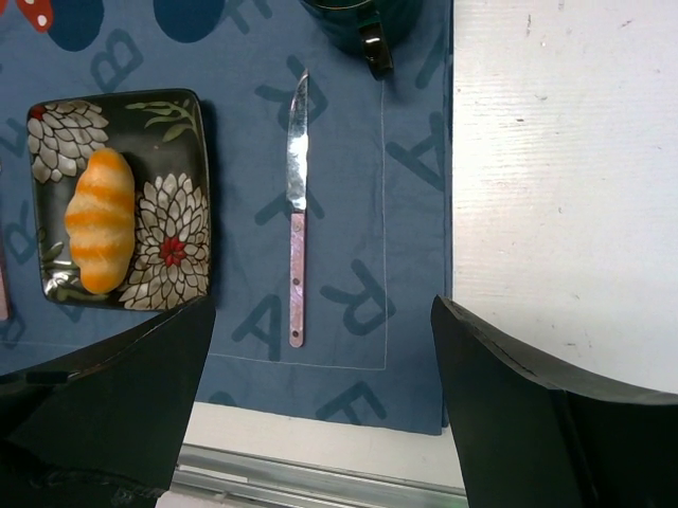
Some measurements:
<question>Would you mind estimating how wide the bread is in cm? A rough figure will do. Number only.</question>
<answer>6</answer>
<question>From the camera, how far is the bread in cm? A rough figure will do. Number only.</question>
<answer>36</answer>
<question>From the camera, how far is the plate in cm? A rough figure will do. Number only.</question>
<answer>37</answer>
